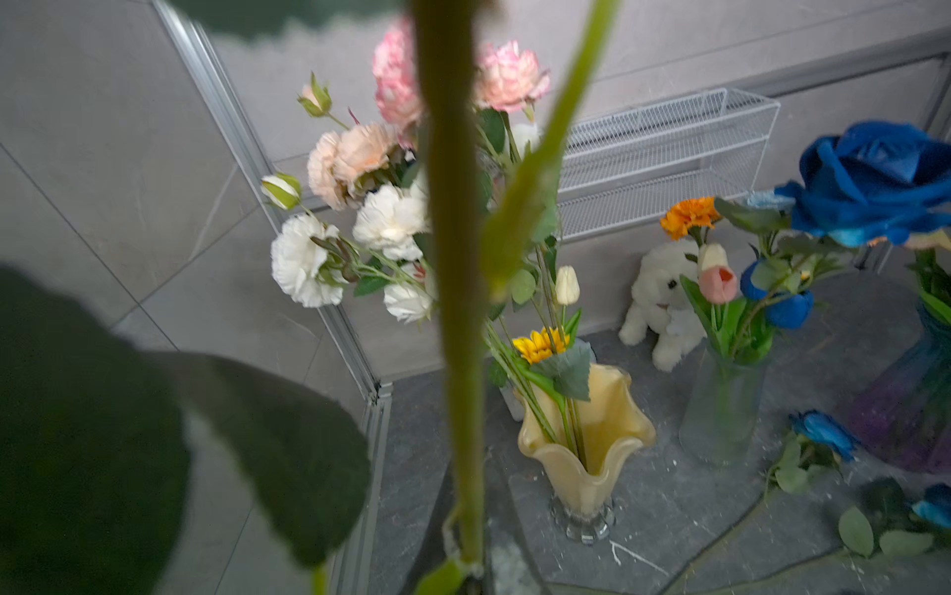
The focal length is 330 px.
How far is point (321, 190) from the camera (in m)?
0.354
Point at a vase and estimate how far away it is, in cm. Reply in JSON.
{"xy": [609, 416], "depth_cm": 39.8}
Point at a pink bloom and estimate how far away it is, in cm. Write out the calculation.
Position in the image: (510, 83)
Endpoints: (509, 112), (517, 42)
Size in pixels = sqrt((517 - 509)^2 + (112 - 42)^2) = 70 px
Physical size: about 5.0 cm
Distance = focal length * physical size / size in pixels = 330 * 5.0 / 70 = 23.6 cm
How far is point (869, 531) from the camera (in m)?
0.400
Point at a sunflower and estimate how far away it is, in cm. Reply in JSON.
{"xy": [691, 213], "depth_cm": 41.2}
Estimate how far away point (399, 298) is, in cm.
32.6
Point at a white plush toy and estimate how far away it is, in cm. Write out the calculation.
Position in the image: (661, 311)
Endpoints: (653, 249), (665, 371)
Size in pixels = sqrt((665 - 653)^2 + (371 - 249)^2) = 123 px
Physical size: about 22.8 cm
Distance = focal length * physical size / size in pixels = 330 * 22.8 / 123 = 61.2 cm
